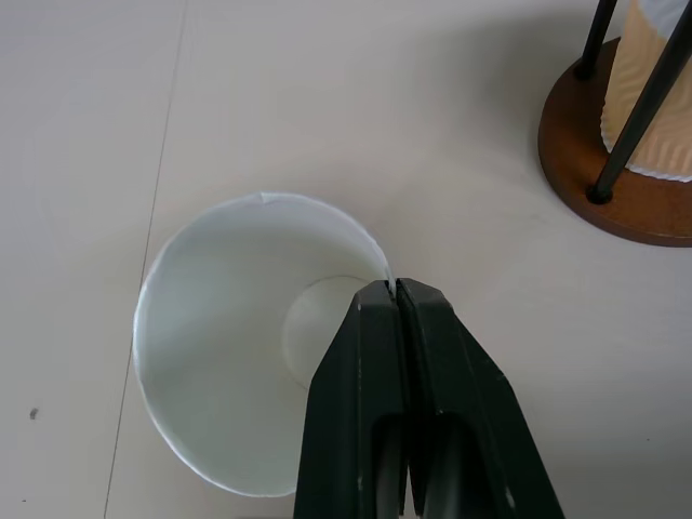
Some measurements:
Would you say the surface at (656, 145) sits under 30 centimetres away from the camera?
yep
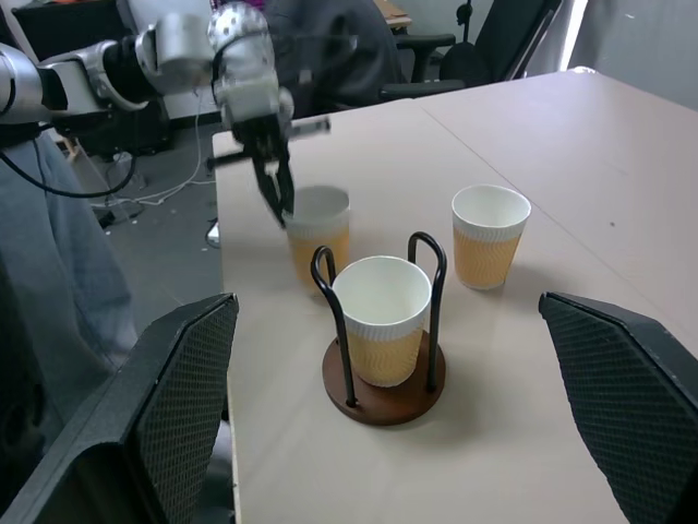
Would you say the surface at (265, 418) sits under 50 centimetres away from the camera?
yep
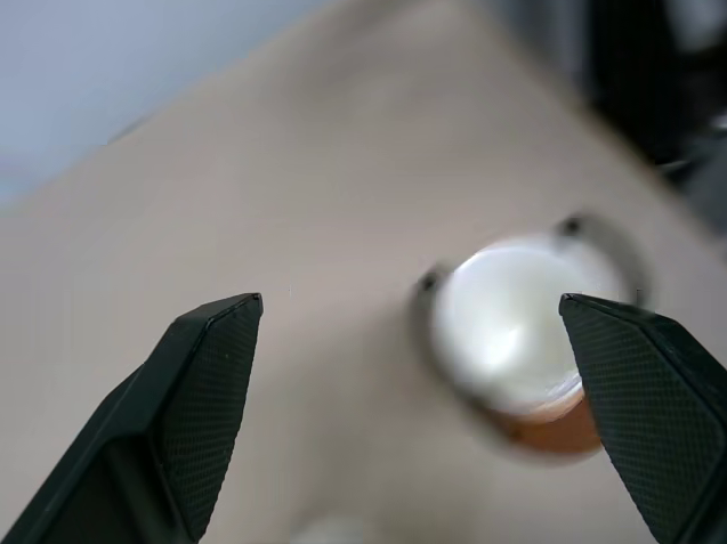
Would you say the surface at (199, 335) sits under 3.6 centimetres away from the camera?
nope
